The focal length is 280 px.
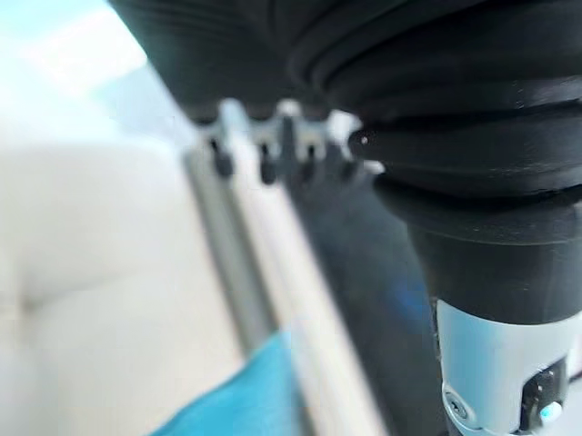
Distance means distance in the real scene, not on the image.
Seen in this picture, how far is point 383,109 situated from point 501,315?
0.230 feet

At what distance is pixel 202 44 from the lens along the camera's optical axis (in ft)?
0.22

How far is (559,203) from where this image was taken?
0.06m

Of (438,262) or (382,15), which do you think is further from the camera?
(438,262)

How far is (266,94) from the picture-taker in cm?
8.3

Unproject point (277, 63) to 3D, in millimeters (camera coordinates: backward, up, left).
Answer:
(-72, 43, 5)

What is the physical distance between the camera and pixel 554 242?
6.3 centimetres

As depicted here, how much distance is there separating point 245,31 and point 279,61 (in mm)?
10

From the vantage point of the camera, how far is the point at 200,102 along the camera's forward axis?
0.08m

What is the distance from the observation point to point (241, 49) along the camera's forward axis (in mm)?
69

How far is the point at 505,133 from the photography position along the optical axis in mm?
53

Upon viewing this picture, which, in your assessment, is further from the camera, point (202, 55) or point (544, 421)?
point (544, 421)

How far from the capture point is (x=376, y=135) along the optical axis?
0.224 ft

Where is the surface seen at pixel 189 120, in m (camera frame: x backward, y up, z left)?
(-0.092, 0.037, 0.035)

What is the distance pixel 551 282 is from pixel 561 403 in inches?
2.67

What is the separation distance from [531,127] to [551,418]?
12.1 centimetres

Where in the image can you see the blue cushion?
(235, 401)

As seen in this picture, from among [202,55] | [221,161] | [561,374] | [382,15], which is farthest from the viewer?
[221,161]
